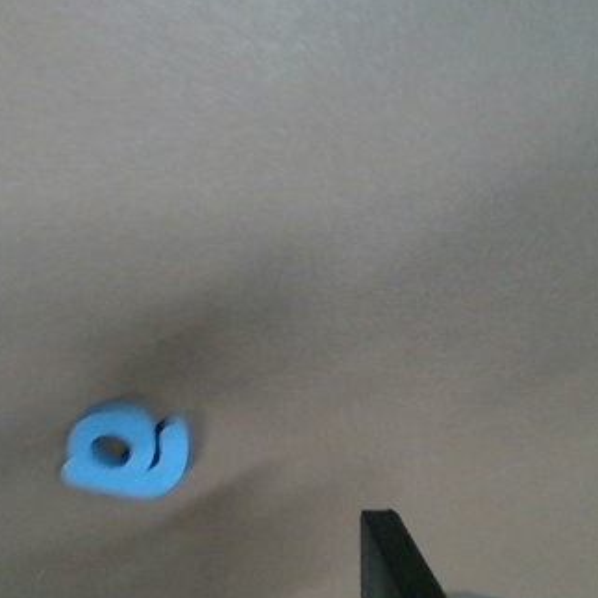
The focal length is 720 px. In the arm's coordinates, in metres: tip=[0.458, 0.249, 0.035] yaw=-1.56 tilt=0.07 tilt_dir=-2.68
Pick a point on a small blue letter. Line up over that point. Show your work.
Small blue letter: pixel (126, 452)
Going straight down, the gripper lands at: (154, 452)
Error right in the picture ≈ -0.008 m
Error up in the picture ≈ -0.003 m
Picture right, in the arm's axes = (cos(yaw), sin(yaw)) = (cos(-1.56), sin(-1.56)) = (0.011, -1.000)
Picture up, in the arm's axes = (-sin(yaw), cos(yaw)) = (1.000, 0.011)
Move = error right × picture right + error up × picture up = -0.008 × (0.011, -1.000) + (-0.003) × (1.000, 0.011) = (-0.003, 0.008) m
Target = tip + move = (0.458, 0.249) + (-0.003, 0.008) = (0.455, 0.257) m
Distance to move = √((-0.003)² + 0.008²) = 0.009 m
Lined up to begin with (within 0.02 m)? 0.009 < 0.02, so yes
